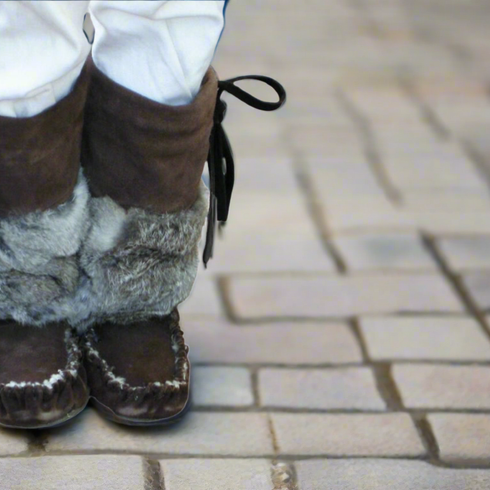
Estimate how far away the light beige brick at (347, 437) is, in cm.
328.2
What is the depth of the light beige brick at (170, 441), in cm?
327.8
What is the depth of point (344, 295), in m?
3.523
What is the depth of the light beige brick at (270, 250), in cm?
361.8
